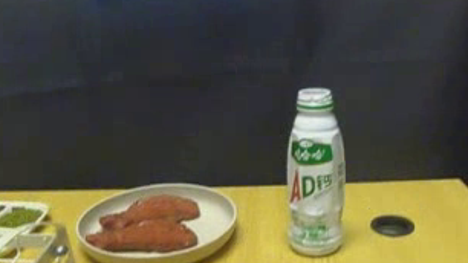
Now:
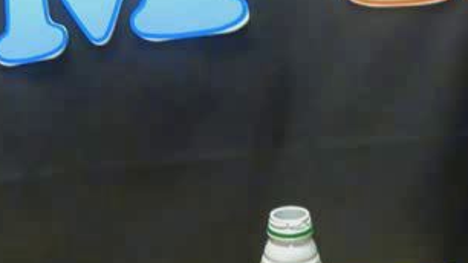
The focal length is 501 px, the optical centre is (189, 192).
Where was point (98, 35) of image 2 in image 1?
out of view
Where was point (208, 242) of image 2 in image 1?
[245, 142]
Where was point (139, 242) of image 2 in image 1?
[186, 142]
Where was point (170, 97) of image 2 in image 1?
[216, 16]
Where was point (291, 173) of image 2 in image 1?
[320, 83]
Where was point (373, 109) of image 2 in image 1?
[392, 31]
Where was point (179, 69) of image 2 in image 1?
out of view
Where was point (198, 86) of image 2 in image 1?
[240, 7]
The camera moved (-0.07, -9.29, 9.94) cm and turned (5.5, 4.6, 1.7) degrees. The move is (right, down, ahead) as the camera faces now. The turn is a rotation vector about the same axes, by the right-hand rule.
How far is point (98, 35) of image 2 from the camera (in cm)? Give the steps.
In image 1: out of view, so can't triangulate
Depth by eye ≈ 61.5 cm
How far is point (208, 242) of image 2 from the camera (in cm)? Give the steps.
In image 1: (245, 142)
Lens distortion: too large to triangulate
Depth by eye ≈ 67.8 cm
